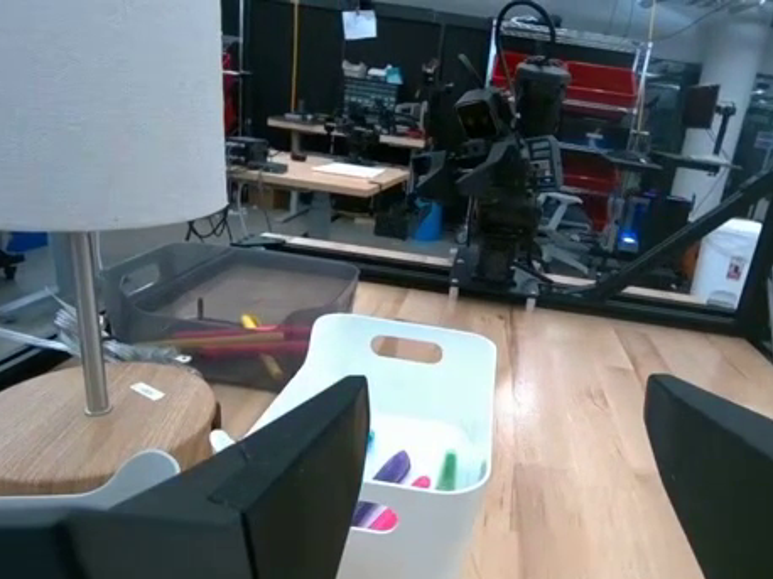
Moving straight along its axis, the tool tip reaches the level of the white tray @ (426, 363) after 31.1 cm.
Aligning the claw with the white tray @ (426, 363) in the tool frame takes 4.2 cm to the left and 14.0 cm down.
